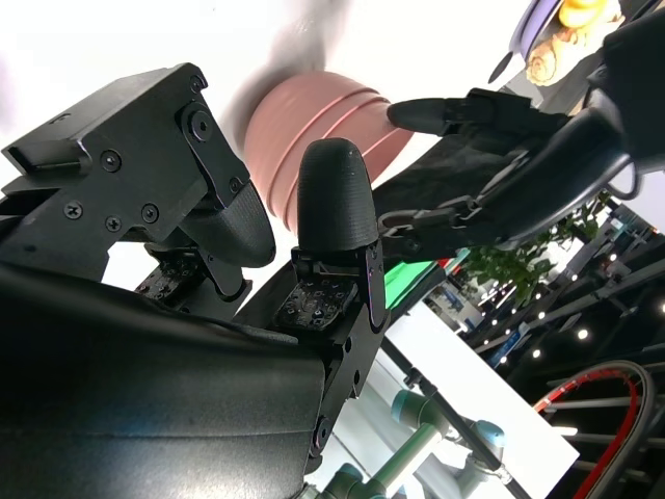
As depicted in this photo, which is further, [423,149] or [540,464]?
[540,464]

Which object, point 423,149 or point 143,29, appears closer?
point 143,29

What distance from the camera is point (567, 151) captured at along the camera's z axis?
0.747 ft

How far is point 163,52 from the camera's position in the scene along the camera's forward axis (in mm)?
218

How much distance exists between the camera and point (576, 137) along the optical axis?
0.23m

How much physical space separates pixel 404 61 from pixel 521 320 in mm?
5325

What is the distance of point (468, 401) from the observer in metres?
1.92

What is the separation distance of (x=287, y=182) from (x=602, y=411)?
190.08 inches

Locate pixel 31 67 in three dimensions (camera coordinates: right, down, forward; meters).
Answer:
(-0.132, -0.081, 0.176)

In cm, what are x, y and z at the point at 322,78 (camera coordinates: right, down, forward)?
(-0.9, -12.6, 29.6)

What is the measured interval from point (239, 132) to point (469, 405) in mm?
1931

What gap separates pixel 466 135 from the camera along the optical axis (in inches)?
11.21

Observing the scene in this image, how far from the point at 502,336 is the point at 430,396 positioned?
4.58 m

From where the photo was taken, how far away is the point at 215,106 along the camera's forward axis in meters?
0.28

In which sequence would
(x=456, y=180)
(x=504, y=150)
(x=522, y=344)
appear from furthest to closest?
1. (x=522, y=344)
2. (x=456, y=180)
3. (x=504, y=150)

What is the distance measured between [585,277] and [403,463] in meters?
4.42

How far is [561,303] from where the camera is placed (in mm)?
4935

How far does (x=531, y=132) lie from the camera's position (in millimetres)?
265

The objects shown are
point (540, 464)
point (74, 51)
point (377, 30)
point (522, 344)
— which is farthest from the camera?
point (522, 344)

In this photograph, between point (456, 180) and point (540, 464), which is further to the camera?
point (540, 464)

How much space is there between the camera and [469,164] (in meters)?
0.97

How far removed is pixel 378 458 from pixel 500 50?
174.3 cm

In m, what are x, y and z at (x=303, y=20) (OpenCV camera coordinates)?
(-0.022, -0.160, 0.280)
